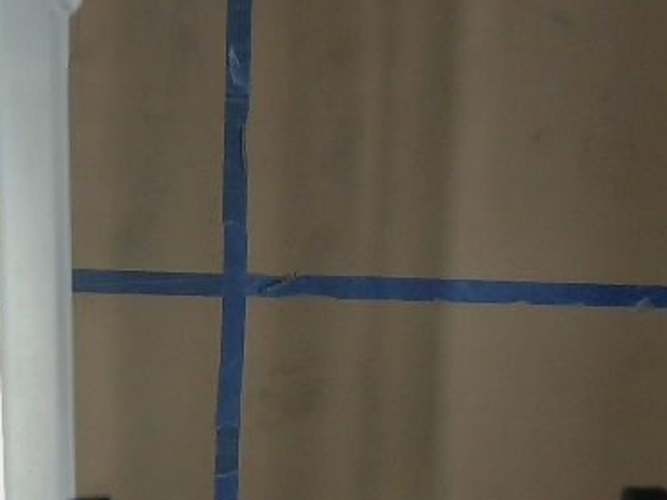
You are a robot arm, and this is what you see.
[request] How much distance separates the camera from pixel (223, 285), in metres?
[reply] 0.348 m
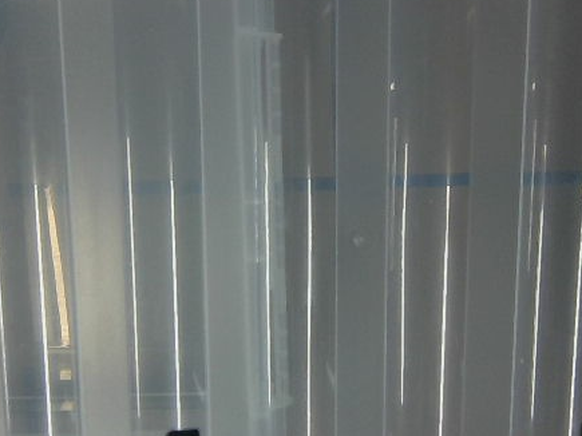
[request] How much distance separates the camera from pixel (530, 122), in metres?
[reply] 0.451 m
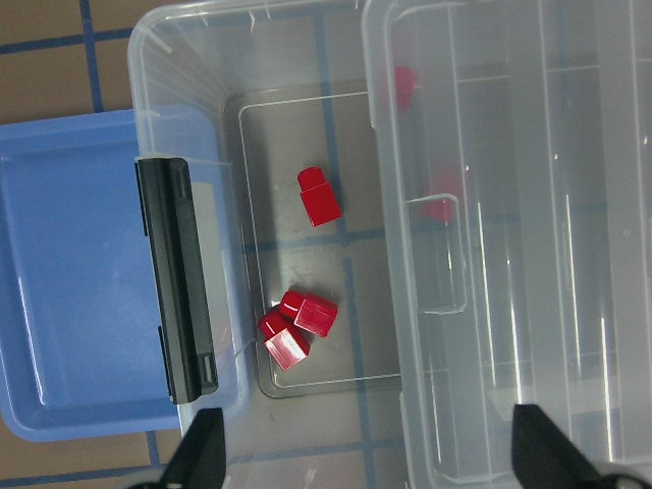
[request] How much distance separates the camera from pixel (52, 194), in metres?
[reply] 0.506 m
